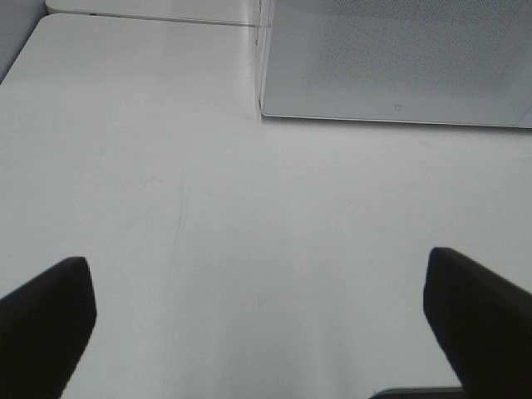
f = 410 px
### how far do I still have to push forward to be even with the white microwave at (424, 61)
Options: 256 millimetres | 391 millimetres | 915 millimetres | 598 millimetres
391 millimetres

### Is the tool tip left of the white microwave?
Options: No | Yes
Yes

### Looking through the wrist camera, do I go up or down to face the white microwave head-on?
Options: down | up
up

